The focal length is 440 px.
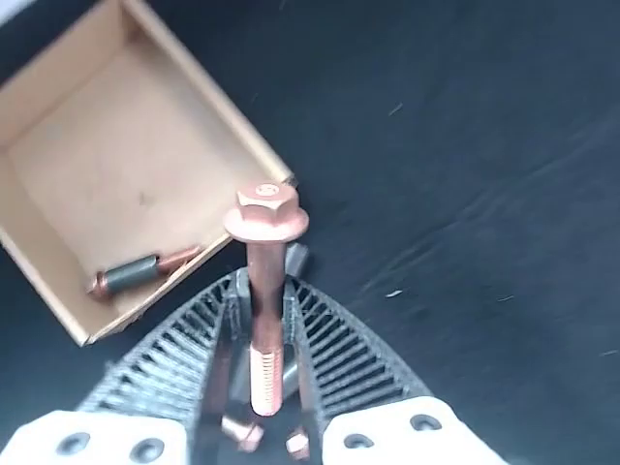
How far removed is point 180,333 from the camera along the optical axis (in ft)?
0.334

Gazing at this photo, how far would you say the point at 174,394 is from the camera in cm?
8.5

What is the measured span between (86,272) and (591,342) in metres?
0.328

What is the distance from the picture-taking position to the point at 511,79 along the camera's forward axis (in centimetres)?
28.1

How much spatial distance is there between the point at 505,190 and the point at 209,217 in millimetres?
193

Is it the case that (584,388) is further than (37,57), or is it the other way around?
(37,57)

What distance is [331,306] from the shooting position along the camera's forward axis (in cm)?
11.5

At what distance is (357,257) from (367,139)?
0.078 m

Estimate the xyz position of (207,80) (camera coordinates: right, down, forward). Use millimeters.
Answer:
(-61, -91, 266)

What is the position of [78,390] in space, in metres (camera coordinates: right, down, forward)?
(-0.155, 0.107, 0.296)

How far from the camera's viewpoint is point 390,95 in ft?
0.949

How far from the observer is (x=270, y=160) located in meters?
0.261

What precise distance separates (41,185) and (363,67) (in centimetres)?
23.9

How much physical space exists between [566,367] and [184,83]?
30.6cm

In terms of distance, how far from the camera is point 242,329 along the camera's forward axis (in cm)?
12.6

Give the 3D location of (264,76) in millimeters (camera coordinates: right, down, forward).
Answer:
(-30, -106, 300)

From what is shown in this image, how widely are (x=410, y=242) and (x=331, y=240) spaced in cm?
5.1

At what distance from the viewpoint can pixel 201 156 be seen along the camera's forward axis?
29.9 centimetres

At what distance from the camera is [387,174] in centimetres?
28.7
